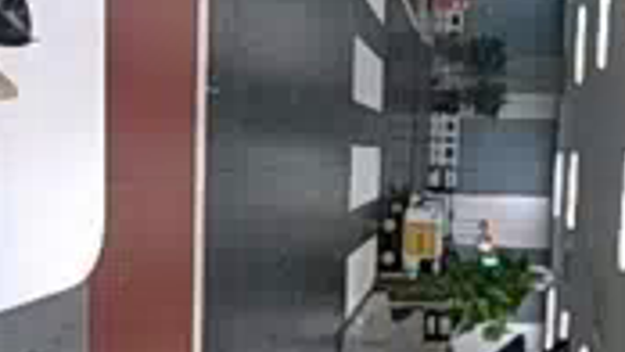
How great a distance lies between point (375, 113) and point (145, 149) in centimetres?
548.4

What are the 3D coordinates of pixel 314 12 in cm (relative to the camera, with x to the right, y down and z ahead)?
(1.3, -103.8, 503.9)

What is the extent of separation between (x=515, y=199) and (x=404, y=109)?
4.952 metres

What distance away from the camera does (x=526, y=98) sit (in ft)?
47.490

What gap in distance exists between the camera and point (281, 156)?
4.392 meters

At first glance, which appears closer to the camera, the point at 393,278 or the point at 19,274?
the point at 19,274

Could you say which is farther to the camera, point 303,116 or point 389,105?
point 389,105

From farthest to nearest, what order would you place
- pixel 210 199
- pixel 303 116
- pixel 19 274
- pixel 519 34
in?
pixel 519 34 → pixel 303 116 → pixel 210 199 → pixel 19 274

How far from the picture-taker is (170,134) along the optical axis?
2825 millimetres

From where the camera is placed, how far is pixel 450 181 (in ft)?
49.005

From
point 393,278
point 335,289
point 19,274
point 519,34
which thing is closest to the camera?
point 19,274

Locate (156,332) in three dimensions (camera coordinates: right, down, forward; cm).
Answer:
(-54.4, 54.6, 270.8)

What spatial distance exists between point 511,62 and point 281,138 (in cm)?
1089.3

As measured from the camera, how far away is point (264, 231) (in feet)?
13.265

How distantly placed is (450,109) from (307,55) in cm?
1020.1

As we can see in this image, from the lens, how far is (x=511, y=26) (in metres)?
14.293

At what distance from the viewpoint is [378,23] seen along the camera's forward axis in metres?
8.070

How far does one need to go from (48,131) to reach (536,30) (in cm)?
1466.2

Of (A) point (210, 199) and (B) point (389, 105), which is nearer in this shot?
(A) point (210, 199)

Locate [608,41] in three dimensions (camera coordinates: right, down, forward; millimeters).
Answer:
(3735, -1694, 9822)

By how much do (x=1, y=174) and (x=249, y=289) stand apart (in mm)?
3476

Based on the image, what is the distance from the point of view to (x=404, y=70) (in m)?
10.572

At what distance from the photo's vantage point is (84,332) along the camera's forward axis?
2.131 m
